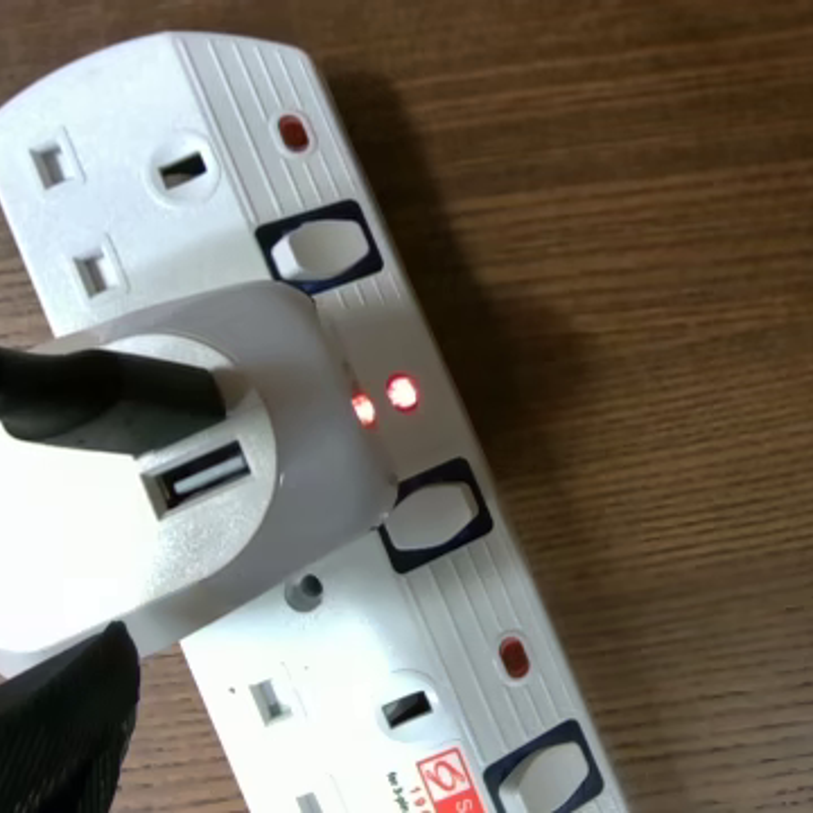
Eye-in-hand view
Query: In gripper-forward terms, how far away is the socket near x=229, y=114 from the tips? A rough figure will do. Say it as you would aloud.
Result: eight centimetres
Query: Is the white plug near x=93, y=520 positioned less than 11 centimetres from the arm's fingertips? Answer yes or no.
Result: yes
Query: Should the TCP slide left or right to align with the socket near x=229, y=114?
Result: left
